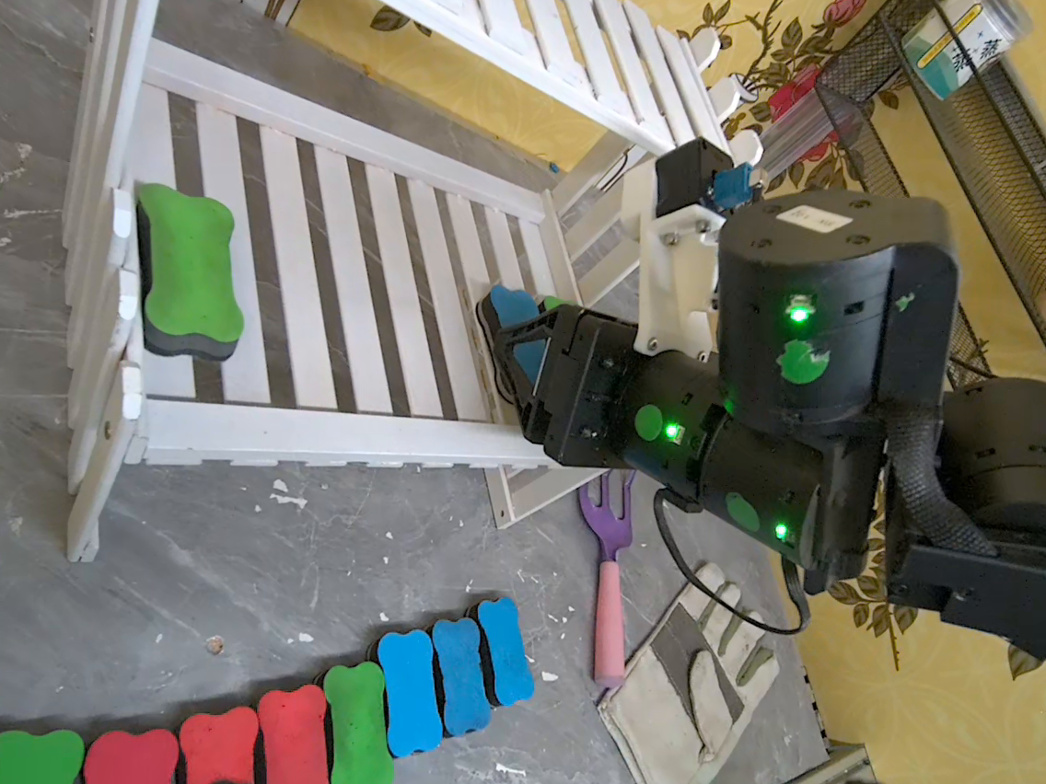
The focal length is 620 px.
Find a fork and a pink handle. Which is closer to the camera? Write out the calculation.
Fork: at (609, 521), depth ~ 60.2 cm
Pink handle: at (609, 609), depth ~ 54.5 cm
Comparison: 54.5 < 60.2
Closer to the camera: pink handle
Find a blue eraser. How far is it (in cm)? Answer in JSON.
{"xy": [406, 651], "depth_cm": 40.8}
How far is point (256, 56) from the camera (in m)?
0.542
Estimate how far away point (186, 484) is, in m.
0.376
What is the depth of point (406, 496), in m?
0.473
